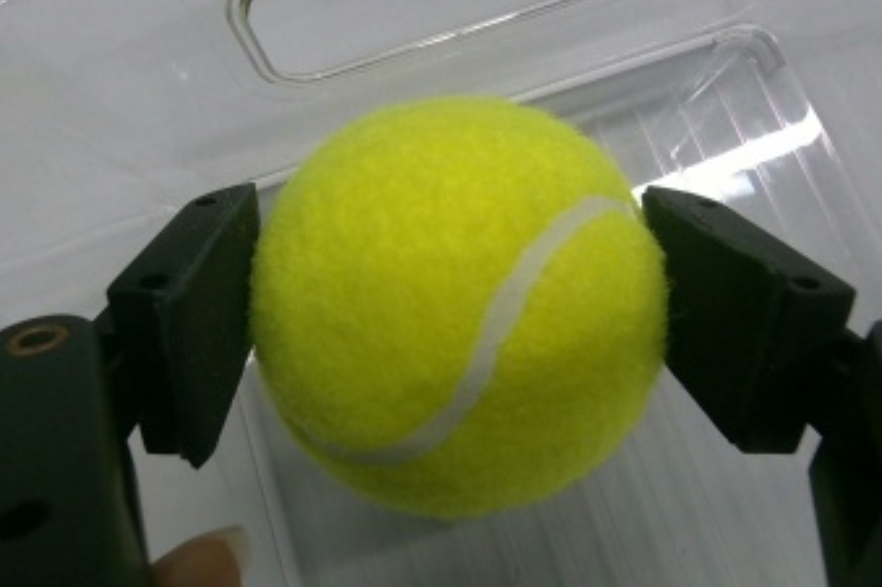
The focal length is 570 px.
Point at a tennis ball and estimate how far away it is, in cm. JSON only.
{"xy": [460, 280], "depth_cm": 7.7}
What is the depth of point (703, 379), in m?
0.089
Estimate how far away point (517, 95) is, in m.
0.137
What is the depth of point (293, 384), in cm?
8.8
